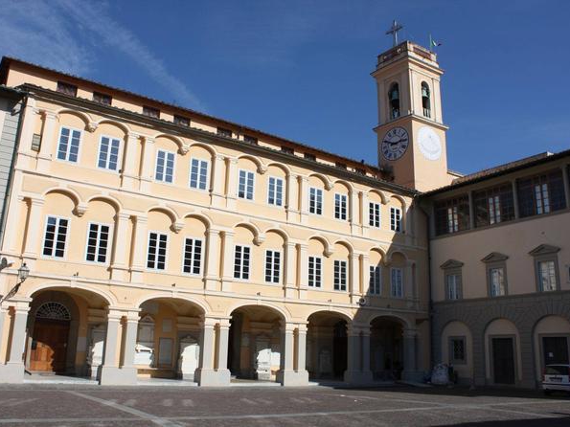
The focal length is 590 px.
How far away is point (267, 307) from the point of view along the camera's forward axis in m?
28.9

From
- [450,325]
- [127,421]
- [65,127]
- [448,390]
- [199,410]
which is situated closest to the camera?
[127,421]

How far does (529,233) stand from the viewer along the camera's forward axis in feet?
103

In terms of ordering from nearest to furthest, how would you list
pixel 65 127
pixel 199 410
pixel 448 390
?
pixel 199 410 → pixel 65 127 → pixel 448 390

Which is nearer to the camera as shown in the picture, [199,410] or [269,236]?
[199,410]

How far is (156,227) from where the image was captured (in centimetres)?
2612

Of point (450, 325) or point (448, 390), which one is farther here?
point (450, 325)

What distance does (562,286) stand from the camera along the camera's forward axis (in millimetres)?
29383

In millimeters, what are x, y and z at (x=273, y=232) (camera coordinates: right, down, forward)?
(-591, 956, 29948)

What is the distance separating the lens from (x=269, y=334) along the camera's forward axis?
106 feet

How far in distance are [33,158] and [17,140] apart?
0.91 meters

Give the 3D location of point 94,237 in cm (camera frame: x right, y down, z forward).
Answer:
(-802, 103, 2444)

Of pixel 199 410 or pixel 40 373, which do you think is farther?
pixel 40 373

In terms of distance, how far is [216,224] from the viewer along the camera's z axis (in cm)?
2771

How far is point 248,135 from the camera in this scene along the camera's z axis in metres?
32.1

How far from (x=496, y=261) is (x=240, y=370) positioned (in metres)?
15.3

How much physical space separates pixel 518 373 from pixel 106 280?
839 inches

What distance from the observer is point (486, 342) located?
1279 inches

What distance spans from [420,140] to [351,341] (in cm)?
1515

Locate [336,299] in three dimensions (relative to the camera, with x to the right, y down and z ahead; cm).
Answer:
(279, 463, 3168)

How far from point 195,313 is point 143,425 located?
17.0 meters

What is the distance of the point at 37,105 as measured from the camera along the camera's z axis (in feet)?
78.6

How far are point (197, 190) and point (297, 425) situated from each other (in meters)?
16.2
